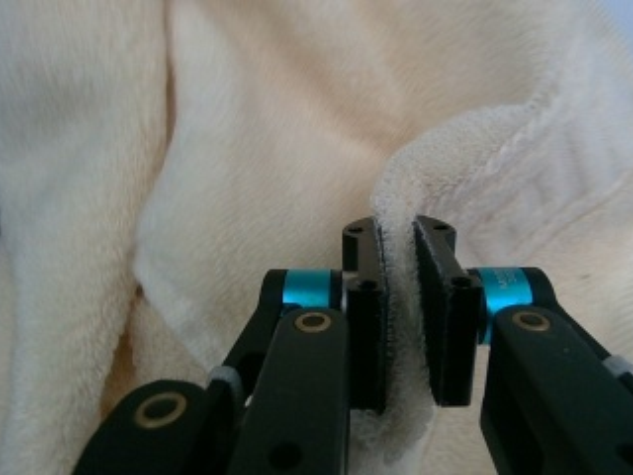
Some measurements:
the towel at pixel (446, 149) camera range ... 12.7 centimetres.
point (576, 58) camera range ... 15.4 centimetres.
point (521, 428) camera range ... 6.0 centimetres.
point (497, 78) camera range ... 15.4 centimetres.
point (293, 438) camera range ... 4.9 centimetres.
